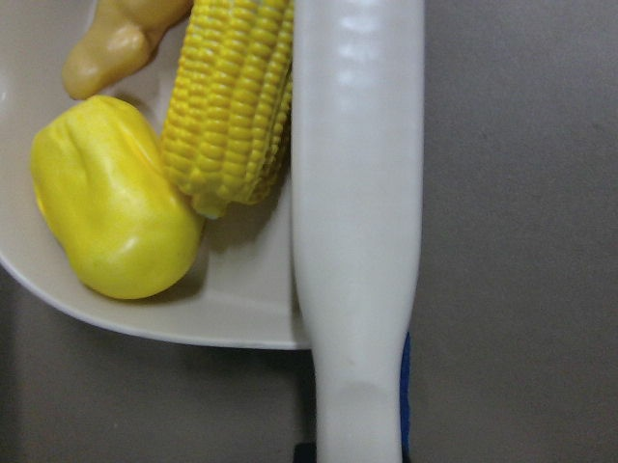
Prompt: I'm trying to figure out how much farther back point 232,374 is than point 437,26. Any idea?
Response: about 0.030 metres

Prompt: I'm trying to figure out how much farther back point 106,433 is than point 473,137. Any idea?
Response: about 0.059 metres

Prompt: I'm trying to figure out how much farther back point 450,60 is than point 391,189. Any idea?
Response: about 0.072 metres

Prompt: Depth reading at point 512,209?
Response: about 0.183 metres

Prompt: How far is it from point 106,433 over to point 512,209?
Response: about 0.239 metres

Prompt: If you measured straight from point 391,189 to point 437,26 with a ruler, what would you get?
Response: about 0.112 metres

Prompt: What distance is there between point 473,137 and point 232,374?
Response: about 0.158 metres

